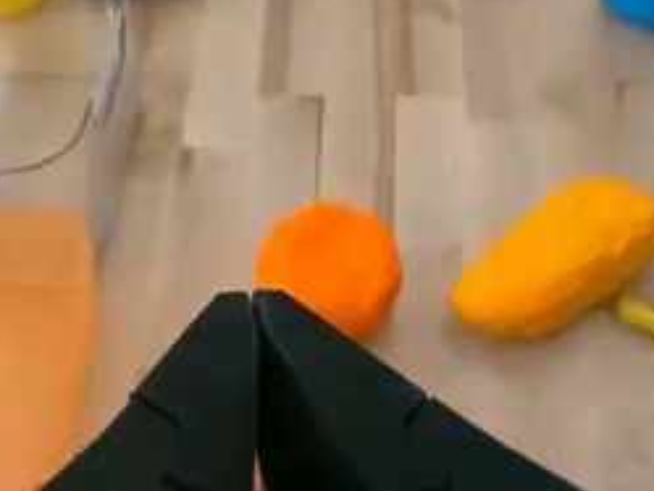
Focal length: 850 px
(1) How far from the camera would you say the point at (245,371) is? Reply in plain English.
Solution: From where the picture was taken, the point at (245,371) is about 82 millimeters away.
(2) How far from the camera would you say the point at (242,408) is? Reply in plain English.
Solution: From where the picture was taken, the point at (242,408) is about 74 millimeters away.
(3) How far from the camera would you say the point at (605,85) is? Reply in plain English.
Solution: From where the picture was taken, the point at (605,85) is about 549 millimeters away.
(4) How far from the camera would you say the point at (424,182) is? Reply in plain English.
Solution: From where the picture was taken, the point at (424,182) is about 515 millimeters away.
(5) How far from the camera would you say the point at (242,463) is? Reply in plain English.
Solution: From where the picture was taken, the point at (242,463) is about 65 millimeters away.
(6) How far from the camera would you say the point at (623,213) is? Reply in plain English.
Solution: From where the picture was taken, the point at (623,213) is about 449 millimeters away.
